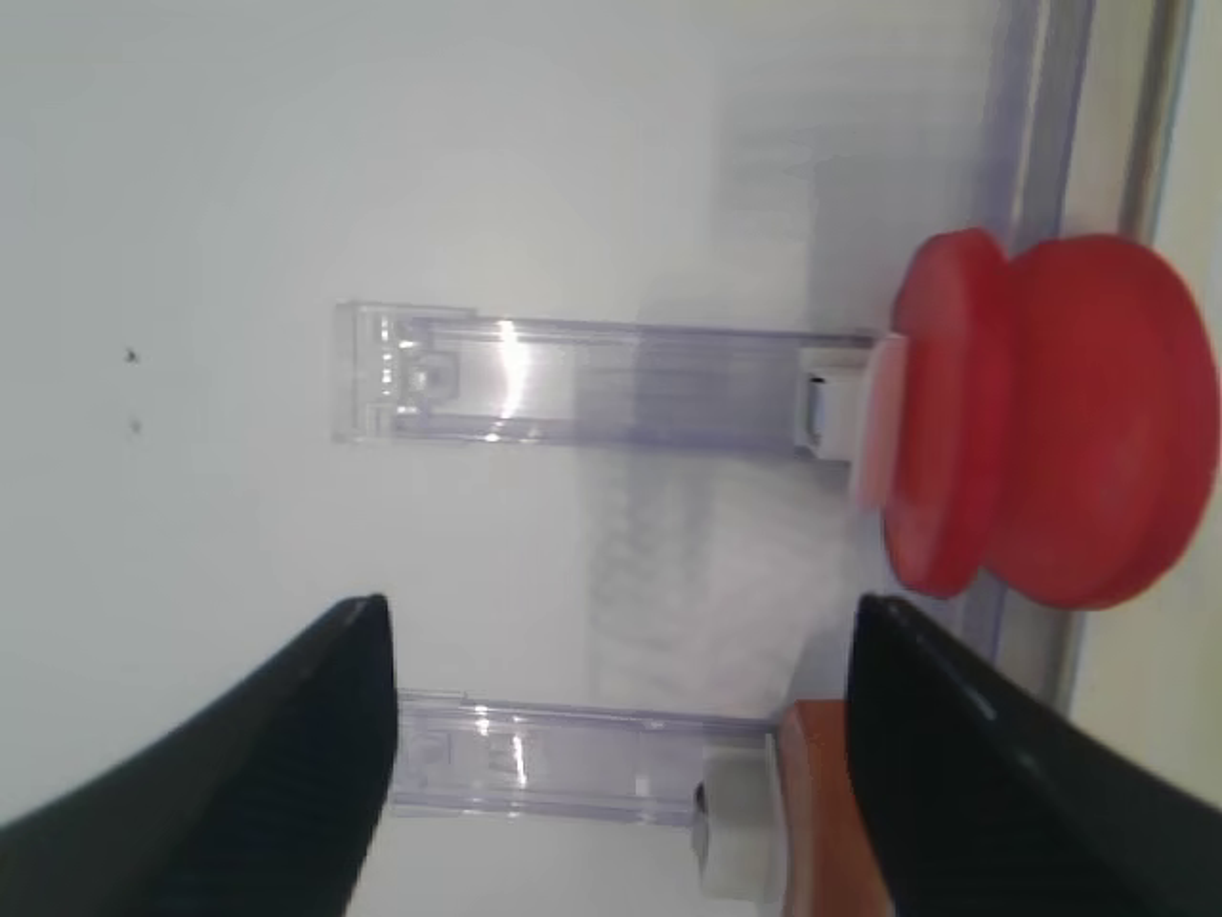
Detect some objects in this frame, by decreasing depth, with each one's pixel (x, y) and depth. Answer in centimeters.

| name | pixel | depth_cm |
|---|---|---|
| brown block | [833, 872] | 19.2 |
| red round knob | [1060, 428] | 17.9 |

